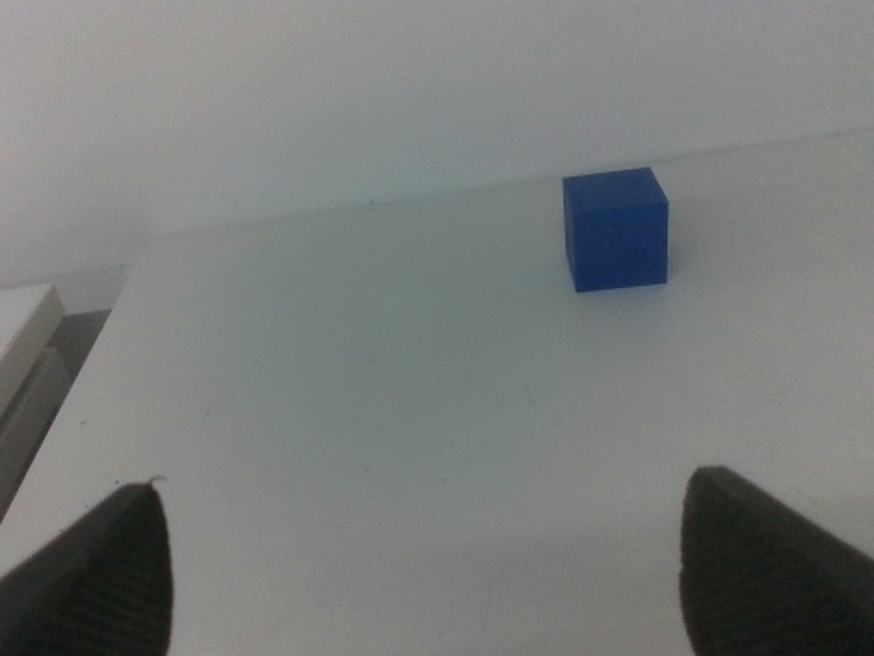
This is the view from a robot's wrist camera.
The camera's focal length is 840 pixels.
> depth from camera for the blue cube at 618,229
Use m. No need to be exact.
Around 0.45 metres
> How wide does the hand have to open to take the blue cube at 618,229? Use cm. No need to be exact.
Around 5 centimetres
